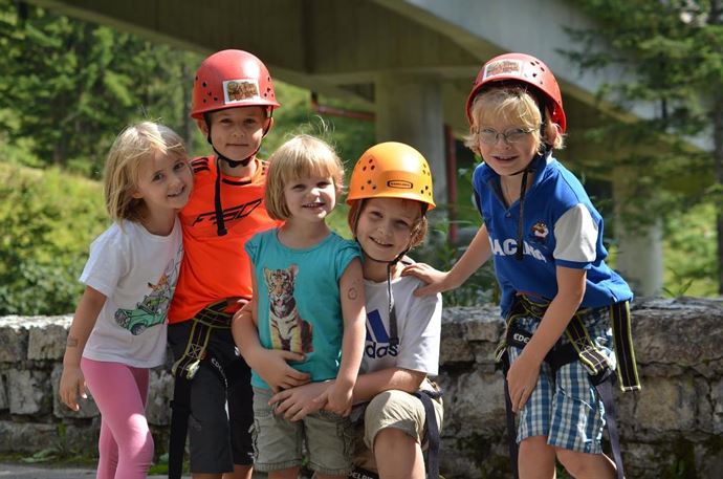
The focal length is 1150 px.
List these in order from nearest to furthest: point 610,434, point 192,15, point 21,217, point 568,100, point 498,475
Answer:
point 610,434, point 498,475, point 21,217, point 192,15, point 568,100

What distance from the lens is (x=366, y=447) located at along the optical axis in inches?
156

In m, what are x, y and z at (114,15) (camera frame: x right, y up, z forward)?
(-3.52, 3.20, 16.36)

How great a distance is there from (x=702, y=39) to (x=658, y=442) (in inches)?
496

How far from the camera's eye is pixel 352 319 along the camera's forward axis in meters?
3.78

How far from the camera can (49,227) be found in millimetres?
12406

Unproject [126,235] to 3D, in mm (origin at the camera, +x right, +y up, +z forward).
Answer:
(-865, 15, 4215)

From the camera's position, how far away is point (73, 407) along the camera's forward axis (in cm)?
419

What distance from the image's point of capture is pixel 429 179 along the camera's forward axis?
390cm

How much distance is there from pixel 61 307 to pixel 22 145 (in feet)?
49.7

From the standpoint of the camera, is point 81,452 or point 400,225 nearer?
point 400,225

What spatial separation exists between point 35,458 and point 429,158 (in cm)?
1354

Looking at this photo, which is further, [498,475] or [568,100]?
[568,100]

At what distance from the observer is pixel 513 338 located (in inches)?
153

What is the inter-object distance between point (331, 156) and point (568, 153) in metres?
23.6

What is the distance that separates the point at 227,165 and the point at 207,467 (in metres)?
1.13

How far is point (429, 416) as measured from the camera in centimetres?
388

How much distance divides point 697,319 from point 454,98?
21.1 m

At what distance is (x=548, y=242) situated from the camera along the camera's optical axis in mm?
3656

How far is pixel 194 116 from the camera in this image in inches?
172

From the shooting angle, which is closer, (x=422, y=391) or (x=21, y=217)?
(x=422, y=391)

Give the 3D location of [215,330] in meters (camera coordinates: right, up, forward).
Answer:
(-0.55, -0.34, 4.30)

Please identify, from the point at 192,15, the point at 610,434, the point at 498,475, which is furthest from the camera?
the point at 192,15
